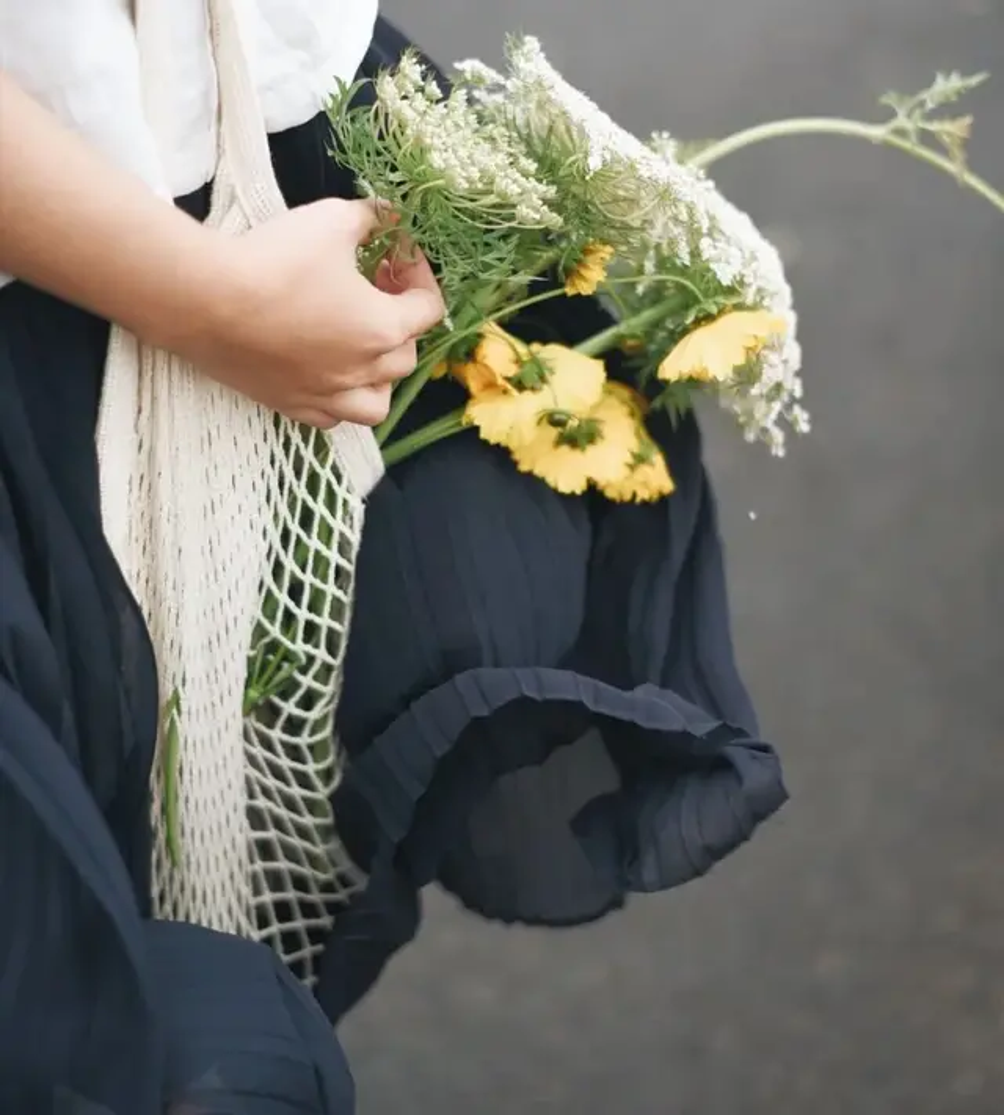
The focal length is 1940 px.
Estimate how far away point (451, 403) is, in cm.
86.3
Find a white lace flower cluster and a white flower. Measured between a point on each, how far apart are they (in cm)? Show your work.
White lace flower cluster: pixel (667, 221), depth ≈ 79.5 cm
White flower: pixel (465, 145), depth ≈ 75.3 cm
Difference across the image ≈ 8.5 cm
Depth difference = 79.5 − 75.3 = 4.2 cm
Total distance = √(difference across the image² + depth difference²) = √(8.5² + 4.2²) = 9.5 cm
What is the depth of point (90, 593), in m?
0.734
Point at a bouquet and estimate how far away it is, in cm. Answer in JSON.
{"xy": [603, 240], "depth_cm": 81.0}
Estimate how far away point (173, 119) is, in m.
0.743
